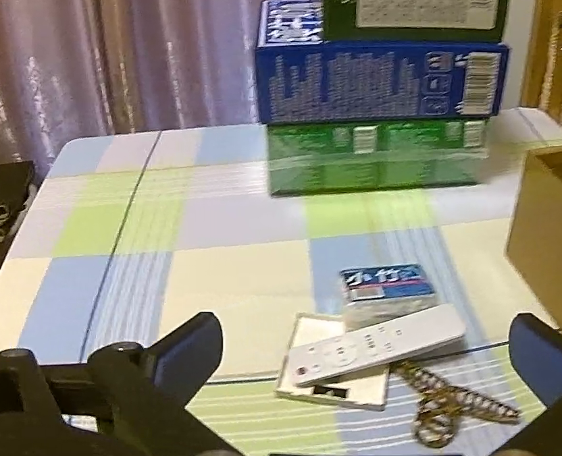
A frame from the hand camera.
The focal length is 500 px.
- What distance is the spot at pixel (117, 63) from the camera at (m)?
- 1.401 m.
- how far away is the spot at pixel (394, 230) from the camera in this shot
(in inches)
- The camera is 21.3 in from the spot at pixel (394, 230).
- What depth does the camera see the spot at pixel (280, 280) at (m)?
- I'd estimate 0.493 m.
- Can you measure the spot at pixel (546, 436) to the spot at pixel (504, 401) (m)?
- I get 0.346 m.
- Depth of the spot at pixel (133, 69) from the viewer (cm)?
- Looks like 144.3 cm.
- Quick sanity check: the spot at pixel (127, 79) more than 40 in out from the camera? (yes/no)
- yes
